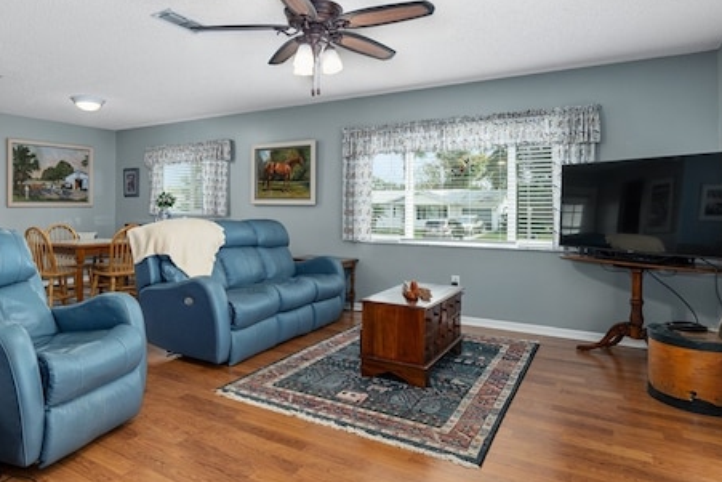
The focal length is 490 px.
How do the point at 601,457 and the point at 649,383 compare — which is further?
the point at 649,383

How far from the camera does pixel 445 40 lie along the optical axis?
3631mm

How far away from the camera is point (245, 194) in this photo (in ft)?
20.3

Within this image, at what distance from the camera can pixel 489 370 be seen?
3624mm

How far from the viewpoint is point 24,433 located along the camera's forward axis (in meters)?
1.95

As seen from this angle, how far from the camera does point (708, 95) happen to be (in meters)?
4.09

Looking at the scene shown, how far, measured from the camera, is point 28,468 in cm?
211

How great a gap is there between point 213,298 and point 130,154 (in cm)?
482

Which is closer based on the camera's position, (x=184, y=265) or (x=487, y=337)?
(x=184, y=265)

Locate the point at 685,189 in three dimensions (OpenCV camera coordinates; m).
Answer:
(2.18, -0.36, 3.61)

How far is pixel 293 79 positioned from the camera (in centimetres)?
462

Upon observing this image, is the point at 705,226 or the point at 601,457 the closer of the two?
the point at 601,457

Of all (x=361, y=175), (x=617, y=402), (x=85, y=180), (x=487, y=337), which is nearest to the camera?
(x=617, y=402)

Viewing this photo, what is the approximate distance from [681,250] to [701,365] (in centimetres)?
90

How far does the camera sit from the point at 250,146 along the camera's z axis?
609 centimetres

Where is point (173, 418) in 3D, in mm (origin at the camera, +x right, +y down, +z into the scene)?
(-1046, 984, 2676)

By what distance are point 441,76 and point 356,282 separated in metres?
2.34

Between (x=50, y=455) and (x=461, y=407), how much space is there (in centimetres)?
213

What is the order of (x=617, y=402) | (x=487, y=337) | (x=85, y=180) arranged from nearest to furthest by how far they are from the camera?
(x=617, y=402) < (x=487, y=337) < (x=85, y=180)

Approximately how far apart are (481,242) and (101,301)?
3505 mm

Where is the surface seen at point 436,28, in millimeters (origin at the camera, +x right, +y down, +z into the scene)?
(501, -1458, 3367)

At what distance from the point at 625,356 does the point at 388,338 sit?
2066mm

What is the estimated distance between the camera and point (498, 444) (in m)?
2.58
